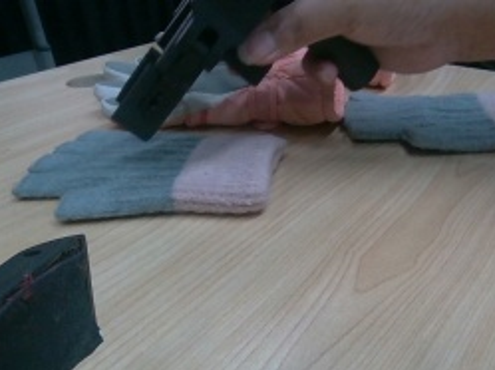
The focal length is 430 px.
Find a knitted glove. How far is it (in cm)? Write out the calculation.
Location: (118, 176)
Endpoints: (24, 177), (272, 168)
Apparent size = √((272 − 24)² + (177 − 168)²) = 248 px
Physical size ≈ 15.4 cm
Distance from the camera = focal length × physical size ÷ apparent size = 430 × 15.4 ÷ 248 = 26.7 cm
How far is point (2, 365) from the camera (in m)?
0.065
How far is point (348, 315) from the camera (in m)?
0.173
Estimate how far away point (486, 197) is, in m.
0.241
